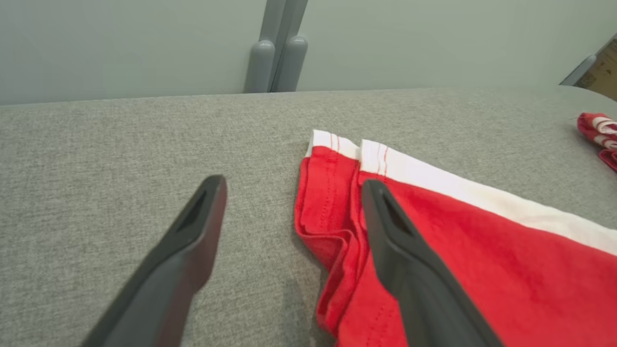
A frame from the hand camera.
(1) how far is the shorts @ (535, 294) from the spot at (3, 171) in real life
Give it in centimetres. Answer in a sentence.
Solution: It's about 24.0 cm.
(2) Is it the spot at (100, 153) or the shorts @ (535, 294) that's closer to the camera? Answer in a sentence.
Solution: The spot at (100, 153) is nearer.
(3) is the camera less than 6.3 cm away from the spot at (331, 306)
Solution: No.
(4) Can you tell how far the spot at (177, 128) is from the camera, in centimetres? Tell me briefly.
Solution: Somewhere near 17.2 cm.
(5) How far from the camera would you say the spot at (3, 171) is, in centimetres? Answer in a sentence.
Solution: Its depth is about 12.3 cm.
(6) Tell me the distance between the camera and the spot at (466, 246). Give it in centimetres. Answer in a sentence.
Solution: I'd say 17.6 cm.
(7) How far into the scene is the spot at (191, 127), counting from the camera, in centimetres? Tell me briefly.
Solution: Around 17.8 cm.
